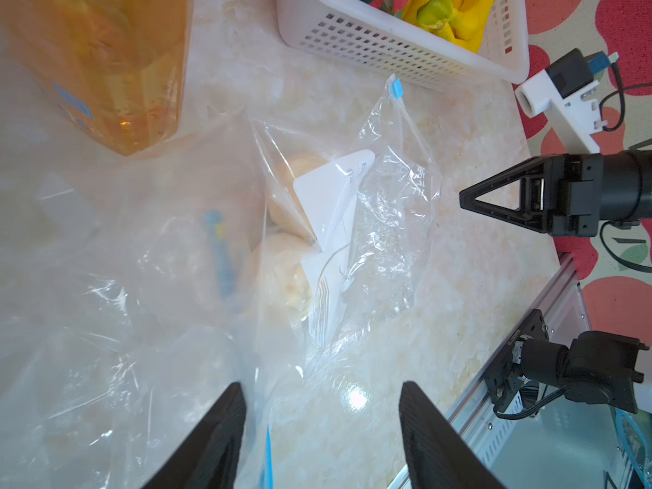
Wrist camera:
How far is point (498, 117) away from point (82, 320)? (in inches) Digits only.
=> 25.7
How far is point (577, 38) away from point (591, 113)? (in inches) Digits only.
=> 17.8
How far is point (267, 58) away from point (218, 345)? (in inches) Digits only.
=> 10.7
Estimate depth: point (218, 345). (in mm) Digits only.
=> 244
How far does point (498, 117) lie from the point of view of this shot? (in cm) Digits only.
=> 51.4
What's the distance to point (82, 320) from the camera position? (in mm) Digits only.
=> 199
